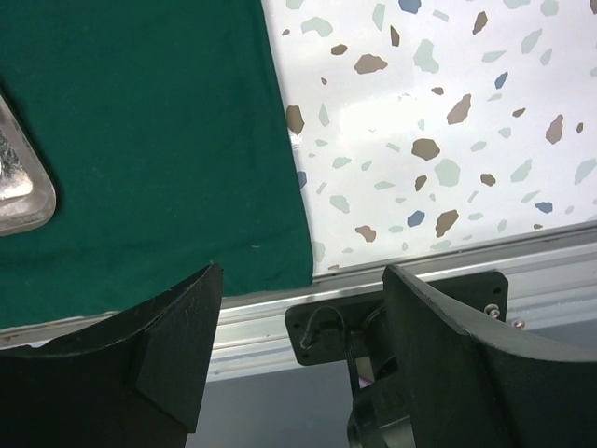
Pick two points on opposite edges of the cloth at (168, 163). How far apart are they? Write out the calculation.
Actual size ≈ 18.0 cm
Endpoints: (44, 163), (293, 163)
Apparent size = 293 - 44 = 249 px
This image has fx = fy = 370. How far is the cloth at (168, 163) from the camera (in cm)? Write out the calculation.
Distance = focal length × actual size / apparent size = 370 × 18.0 / 249 = 26.7 cm
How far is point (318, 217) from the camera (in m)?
0.295
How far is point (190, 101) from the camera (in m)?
0.246
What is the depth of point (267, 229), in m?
0.294
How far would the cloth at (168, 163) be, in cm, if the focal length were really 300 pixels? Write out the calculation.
Distance = focal length × actual size / apparent size = 300 × 18.0 / 249 = 21.7 cm
